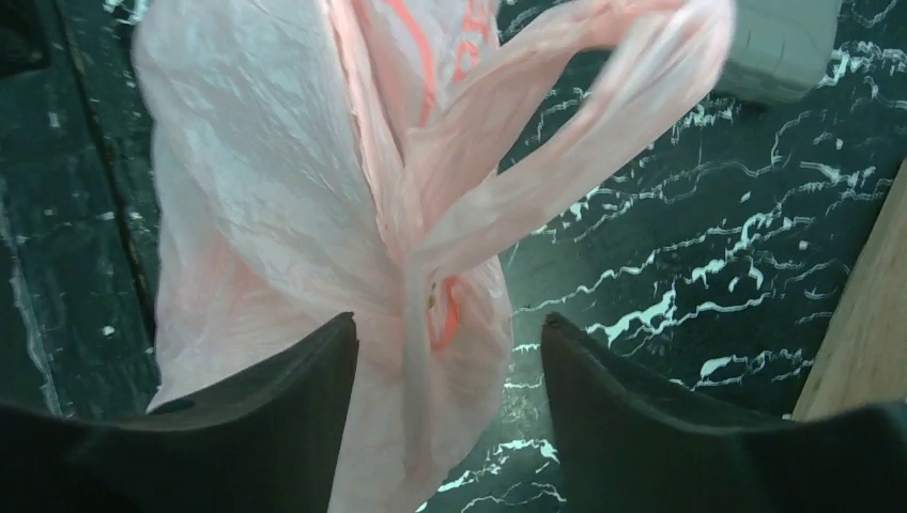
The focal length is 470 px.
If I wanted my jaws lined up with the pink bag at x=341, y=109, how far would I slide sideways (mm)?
35 mm to the left to line up with the pink bag at x=341, y=109.
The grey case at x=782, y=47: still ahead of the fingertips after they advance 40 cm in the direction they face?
nope
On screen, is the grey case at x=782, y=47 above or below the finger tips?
The grey case at x=782, y=47 appears above the finger tips in the picture.
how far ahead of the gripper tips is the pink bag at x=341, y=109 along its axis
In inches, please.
Approximately 2.3 in.
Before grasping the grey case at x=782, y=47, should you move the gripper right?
yep
